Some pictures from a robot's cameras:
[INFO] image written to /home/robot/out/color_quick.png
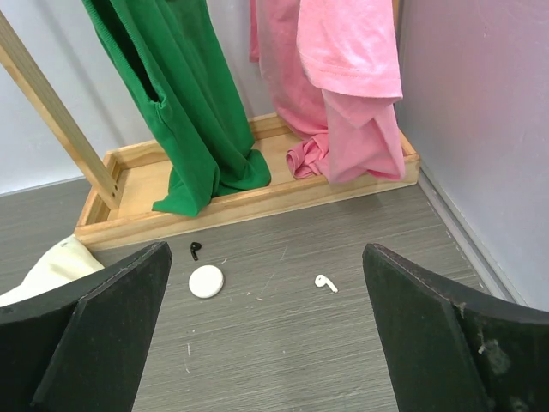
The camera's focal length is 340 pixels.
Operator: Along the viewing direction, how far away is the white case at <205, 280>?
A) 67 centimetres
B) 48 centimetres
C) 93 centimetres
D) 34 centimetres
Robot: B)
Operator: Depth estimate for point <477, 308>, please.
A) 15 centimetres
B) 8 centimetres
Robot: B)
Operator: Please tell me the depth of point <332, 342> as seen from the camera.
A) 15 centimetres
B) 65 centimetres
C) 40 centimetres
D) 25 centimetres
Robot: C)
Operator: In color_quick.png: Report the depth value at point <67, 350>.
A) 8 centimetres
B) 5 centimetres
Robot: A)
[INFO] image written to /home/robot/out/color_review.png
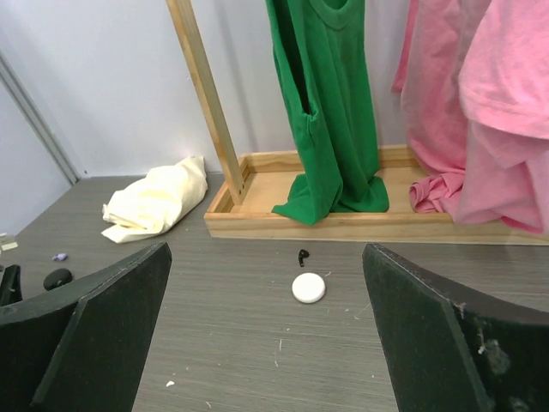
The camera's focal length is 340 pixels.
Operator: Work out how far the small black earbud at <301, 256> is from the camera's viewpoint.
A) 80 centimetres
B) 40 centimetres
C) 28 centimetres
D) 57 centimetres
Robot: D)
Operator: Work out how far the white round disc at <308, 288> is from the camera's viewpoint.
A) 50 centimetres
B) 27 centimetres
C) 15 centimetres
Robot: A)
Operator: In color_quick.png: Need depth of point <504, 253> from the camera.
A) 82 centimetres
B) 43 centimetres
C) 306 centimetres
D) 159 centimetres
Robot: B)
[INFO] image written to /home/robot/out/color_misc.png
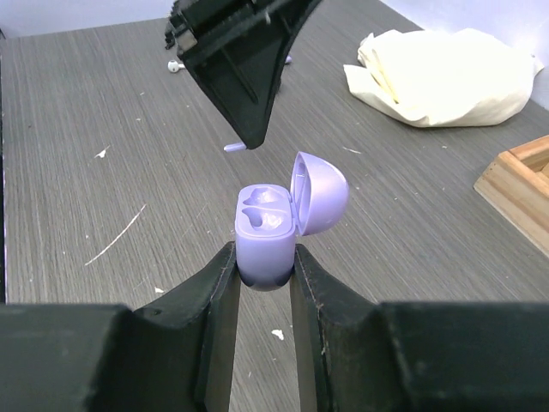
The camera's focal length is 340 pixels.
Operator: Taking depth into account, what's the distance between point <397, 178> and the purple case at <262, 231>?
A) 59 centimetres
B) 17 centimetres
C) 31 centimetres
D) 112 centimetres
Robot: C)
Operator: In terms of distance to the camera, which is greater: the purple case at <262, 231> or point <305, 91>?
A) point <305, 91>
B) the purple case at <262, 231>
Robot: A)
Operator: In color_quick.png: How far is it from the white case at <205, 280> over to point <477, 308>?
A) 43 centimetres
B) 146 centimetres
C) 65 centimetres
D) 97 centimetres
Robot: A)
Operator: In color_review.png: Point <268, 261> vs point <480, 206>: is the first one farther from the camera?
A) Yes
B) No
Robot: A)
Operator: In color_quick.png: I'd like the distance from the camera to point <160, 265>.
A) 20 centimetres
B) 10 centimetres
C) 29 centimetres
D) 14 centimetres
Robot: D)
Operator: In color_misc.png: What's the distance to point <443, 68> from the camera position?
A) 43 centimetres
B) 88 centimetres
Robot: A)
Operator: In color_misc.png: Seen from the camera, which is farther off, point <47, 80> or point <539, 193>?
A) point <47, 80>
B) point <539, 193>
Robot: A)
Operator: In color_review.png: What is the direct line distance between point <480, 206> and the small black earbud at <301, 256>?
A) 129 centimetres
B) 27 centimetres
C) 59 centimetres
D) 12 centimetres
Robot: B)
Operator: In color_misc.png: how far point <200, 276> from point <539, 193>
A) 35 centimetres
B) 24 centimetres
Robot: A)
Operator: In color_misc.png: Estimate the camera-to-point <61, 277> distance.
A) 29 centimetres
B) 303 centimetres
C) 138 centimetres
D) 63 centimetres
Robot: A)
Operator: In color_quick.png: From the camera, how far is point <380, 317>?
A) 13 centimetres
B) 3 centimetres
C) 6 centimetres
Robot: A)
